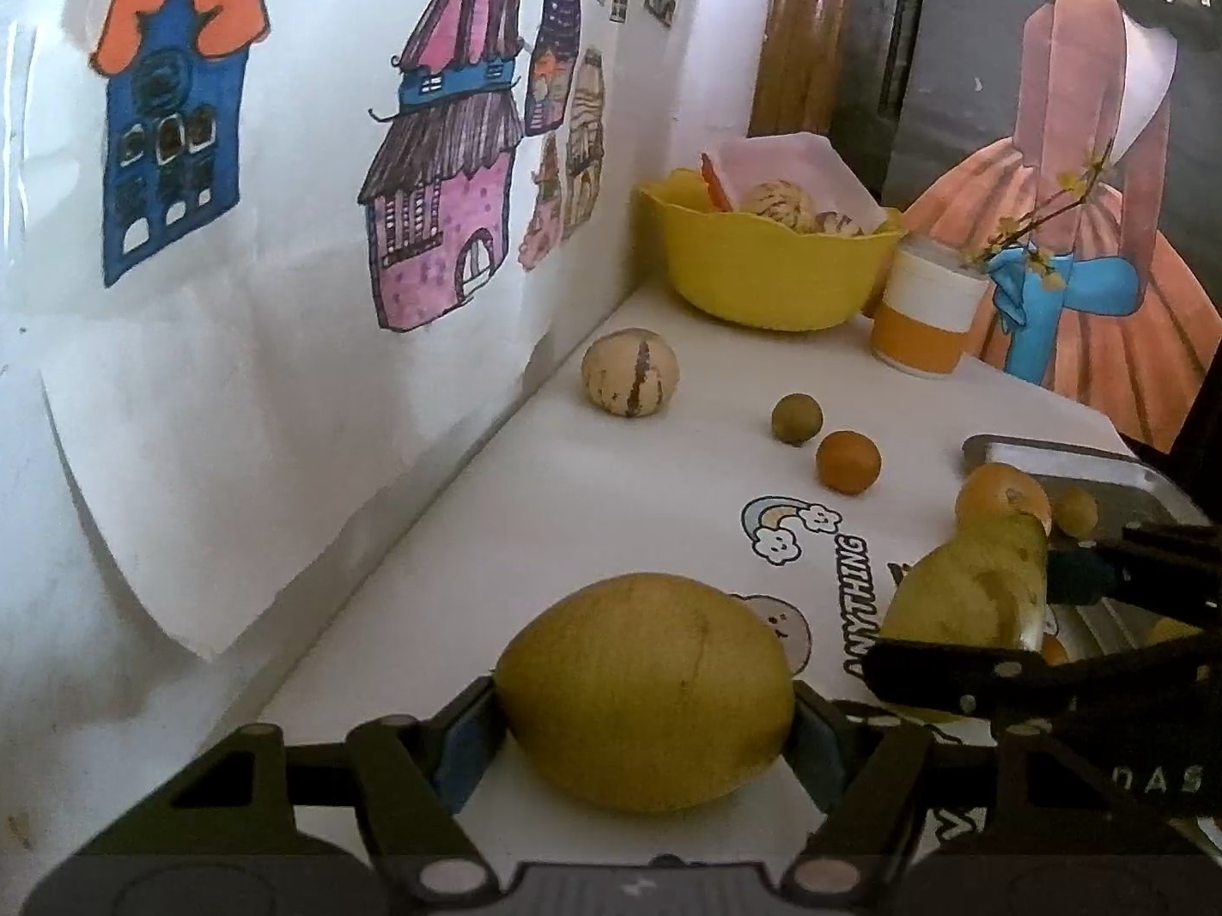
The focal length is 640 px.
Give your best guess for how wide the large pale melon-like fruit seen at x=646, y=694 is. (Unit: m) 0.06 m
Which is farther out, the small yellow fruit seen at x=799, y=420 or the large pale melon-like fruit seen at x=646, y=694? the small yellow fruit
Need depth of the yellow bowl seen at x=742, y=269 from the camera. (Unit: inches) 16 in
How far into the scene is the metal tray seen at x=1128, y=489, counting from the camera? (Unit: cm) 35 cm
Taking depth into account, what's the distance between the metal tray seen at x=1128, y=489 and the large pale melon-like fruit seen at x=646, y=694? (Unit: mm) 417 mm
